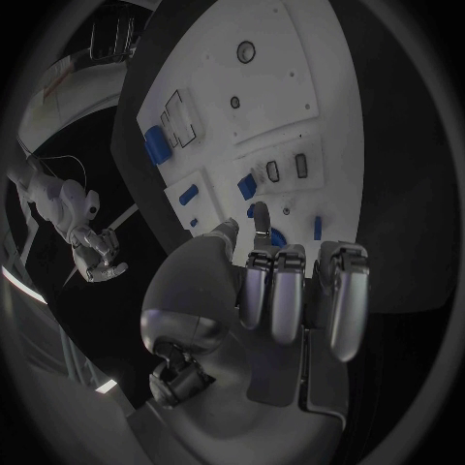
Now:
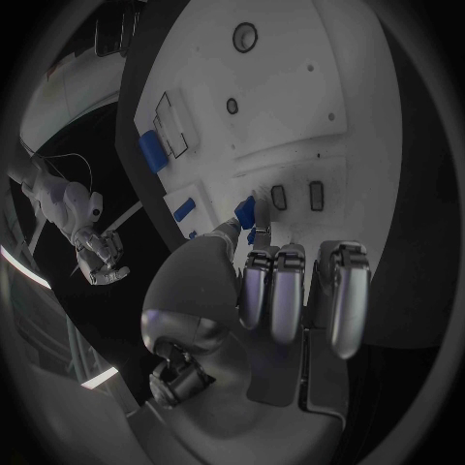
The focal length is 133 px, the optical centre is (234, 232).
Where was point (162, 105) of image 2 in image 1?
[172, 101]
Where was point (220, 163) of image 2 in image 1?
[222, 149]
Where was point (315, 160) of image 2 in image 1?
[298, 139]
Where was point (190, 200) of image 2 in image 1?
[193, 186]
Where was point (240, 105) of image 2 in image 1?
[241, 101]
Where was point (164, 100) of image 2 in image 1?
[175, 97]
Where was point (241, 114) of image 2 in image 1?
[242, 108]
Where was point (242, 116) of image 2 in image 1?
[243, 110]
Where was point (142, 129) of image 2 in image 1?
[145, 126]
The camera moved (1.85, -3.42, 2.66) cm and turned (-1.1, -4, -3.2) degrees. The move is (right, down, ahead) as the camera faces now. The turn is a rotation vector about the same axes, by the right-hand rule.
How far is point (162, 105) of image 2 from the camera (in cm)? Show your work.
In image 1: (172, 101)
Lens distortion: too large to triangulate
Depth ≈ 12.4 cm
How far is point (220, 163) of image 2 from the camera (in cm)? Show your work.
In image 1: (222, 149)
Lens distortion: too large to triangulate
Depth ≈ 15.5 cm
